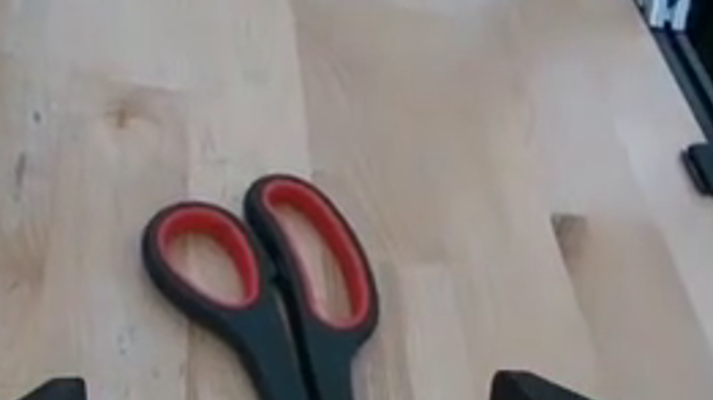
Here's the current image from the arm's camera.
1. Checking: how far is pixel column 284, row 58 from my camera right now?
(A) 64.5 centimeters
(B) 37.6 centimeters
B
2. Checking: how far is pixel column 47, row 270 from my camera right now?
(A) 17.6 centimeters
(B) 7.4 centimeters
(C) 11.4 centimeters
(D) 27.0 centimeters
D
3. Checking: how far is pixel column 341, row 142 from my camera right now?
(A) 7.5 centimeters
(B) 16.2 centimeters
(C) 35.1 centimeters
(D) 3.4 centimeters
C
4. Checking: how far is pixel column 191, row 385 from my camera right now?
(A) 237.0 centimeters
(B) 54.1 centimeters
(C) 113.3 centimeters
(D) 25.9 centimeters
D
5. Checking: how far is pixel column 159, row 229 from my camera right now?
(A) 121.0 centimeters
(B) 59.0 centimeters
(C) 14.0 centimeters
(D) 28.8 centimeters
D
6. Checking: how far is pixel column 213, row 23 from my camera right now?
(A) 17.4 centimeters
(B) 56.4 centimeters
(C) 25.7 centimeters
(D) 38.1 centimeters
D
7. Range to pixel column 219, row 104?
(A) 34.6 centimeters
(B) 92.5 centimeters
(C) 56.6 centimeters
A
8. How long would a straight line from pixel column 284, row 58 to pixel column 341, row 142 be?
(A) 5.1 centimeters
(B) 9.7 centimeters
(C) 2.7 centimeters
A
